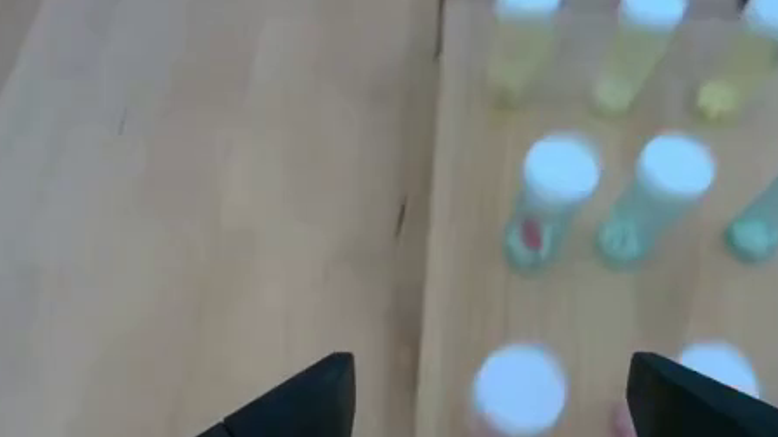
[request] Which direction, up or down in its own view, must the hand go to point right at the small pink bottle seen at <520, 391>?
[reply] That's a move down.
[request] What left-right shift would put the TCP in line with the small pink bottle seen at <520, 391> in cm?
[reply] 1.4 centimetres to the right, approximately.
[request] Ignoring left-right and up-down, how far ahead of the fingers along the gripper's pointing direction is the small pink bottle seen at <520, 391> in cm?
[reply] Estimated 4.8 centimetres.
